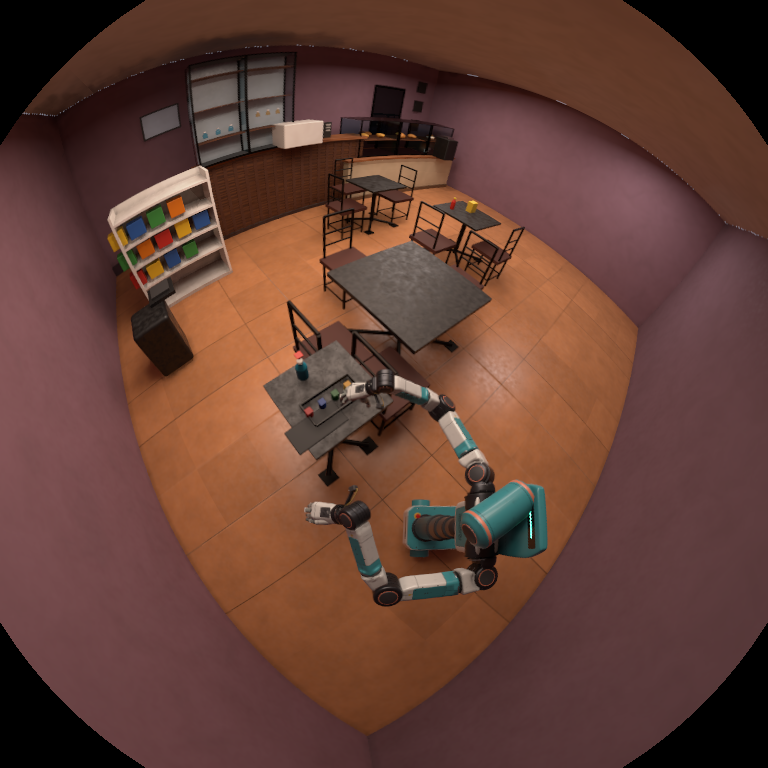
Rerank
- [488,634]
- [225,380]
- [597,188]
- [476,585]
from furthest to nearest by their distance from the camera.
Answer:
[597,188]
[225,380]
[488,634]
[476,585]

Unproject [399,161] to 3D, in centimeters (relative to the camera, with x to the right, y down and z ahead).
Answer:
(31.0, -445.7, 417.9)

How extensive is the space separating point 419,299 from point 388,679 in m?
3.000

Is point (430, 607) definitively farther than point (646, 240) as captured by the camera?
No

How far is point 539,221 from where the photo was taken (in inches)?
180.00

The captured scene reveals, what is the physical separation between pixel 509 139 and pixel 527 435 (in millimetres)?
6057

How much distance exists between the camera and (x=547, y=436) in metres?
2.396

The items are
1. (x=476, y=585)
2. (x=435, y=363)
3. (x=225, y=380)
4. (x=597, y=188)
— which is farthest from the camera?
(x=597, y=188)

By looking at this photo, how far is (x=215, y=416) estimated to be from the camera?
6.769ft

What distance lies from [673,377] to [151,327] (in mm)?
5367

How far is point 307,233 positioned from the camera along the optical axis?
3577 millimetres

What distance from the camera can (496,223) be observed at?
121.93 inches

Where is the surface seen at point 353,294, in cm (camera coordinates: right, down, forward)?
(-22.6, -66.3, 193.5)

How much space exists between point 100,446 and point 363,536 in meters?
2.040

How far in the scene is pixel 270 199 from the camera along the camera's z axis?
3.411 m

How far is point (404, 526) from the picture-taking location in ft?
5.727

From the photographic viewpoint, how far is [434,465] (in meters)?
2.131

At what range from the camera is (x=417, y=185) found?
16.523ft

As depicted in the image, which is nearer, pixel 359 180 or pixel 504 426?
pixel 504 426

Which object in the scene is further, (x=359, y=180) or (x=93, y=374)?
(x=359, y=180)

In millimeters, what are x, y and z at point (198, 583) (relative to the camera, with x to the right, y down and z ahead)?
(-1381, 1486, 1302)

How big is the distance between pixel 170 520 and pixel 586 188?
7760 mm

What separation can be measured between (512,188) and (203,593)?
795.6 centimetres
